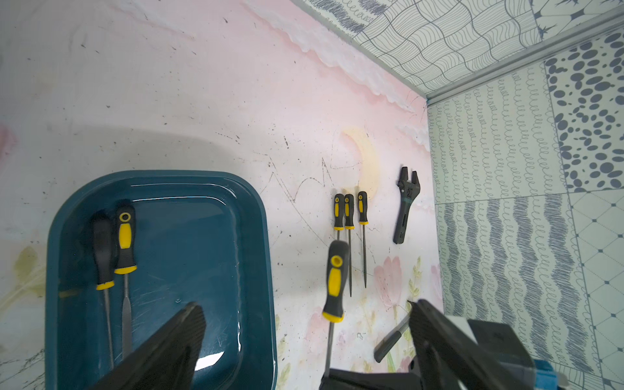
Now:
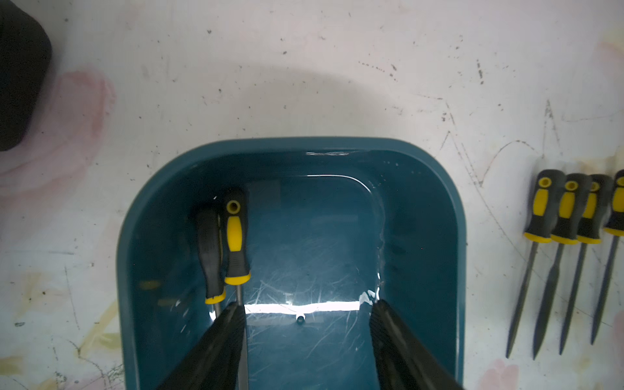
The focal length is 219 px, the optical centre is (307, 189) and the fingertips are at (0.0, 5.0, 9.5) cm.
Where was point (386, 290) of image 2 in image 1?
[241, 267]
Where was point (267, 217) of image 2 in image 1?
[151, 226]
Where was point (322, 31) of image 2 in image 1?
[191, 114]
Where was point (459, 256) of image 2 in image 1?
[264, 236]
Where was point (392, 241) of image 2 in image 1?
[241, 235]
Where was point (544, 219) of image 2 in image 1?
[330, 218]
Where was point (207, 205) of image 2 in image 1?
[103, 217]
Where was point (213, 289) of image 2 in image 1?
[104, 278]
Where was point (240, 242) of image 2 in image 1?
[129, 242]
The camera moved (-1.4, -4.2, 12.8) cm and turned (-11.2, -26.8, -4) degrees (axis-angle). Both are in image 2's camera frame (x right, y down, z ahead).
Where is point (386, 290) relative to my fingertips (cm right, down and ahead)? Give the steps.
In image 1: (241, 267)
Lens distortion: small
Corrected for the turn = (241, 267) rotated by (11.2, 26.8, 4) degrees = (343, 218)
Disparity in y = 218 - 290 = -72 px
Pixels from centre = 218 - 189 = 29 px
Depth = (focal length · move down - pixels from centre · move ahead) / disparity = (219 · (-4.2) - 29 · 12.8) / (-72) = (-919.8 - 371.2) / (-72) = -1291 / (-72) = 17.9 cm
Right of the camera ≈ 6.5 cm
Down from the camera ≈ 7.7 cm
Offset = (right, down, depth) - fingertips = (6.5, 7.7, 17.9) - (0.0, 5.0, 9.5) = (6.5, 2.7, 8.4) cm
Between the fingers? no
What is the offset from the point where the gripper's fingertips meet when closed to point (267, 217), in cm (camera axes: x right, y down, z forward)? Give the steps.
In image 1: (151, 226)
Lens distortion: small
Corrected for the turn = (151, 226) rotated by (11.2, 26.8, 4) degrees = (274, 174)
Disparity in y = 174 - 217 = -43 px
Pixels from centre = 174 - 189 = -15 px
Depth = (focal length · move down - pixels from centre · move ahead) / disparity = (219 · (-4.2) - (-15) · 12.8) / (-43) = (-919.8 - (-192)) / (-43) = -727.8 / (-43) = 16.9 cm
Right of the camera ≈ -3.1 cm
Down from the camera ≈ 2.0 cm
Offset = (right, down, depth) - fingertips = (-3.1, 2.0, 16.9) - (0.0, 5.0, 9.5) = (-3.1, -3.0, 7.4) cm
Between the fingers? no
